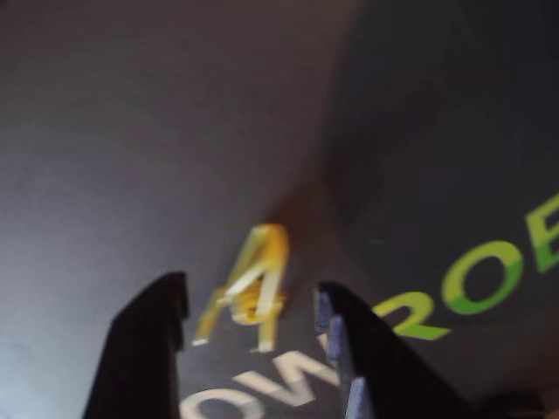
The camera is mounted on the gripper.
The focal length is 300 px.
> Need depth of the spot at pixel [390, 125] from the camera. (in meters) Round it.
0.13 m
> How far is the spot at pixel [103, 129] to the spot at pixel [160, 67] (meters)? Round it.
0.04 m
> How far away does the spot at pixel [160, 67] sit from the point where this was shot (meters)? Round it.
0.12 m
